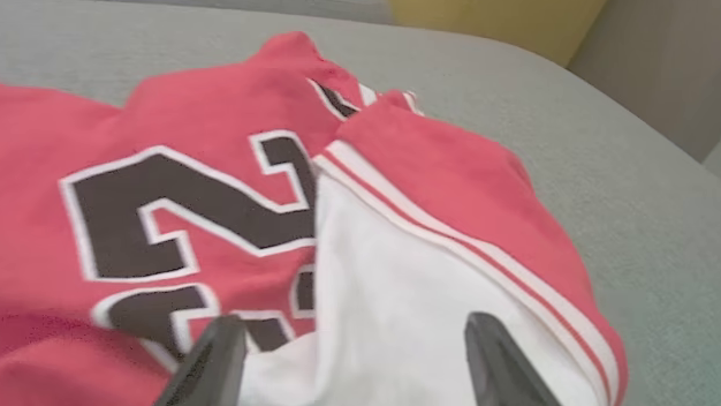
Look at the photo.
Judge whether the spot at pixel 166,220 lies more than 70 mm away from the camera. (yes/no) Yes.
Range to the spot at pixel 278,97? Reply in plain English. 199 mm from the camera.
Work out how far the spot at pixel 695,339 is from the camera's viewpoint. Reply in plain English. Its depth is about 287 mm.
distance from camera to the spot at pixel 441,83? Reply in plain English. 416 mm or so.
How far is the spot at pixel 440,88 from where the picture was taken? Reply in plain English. Its depth is about 410 mm.
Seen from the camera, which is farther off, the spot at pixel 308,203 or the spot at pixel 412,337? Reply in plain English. The spot at pixel 308,203 is the more distant one.
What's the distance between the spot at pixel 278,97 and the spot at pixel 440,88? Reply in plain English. I'd say 231 mm.
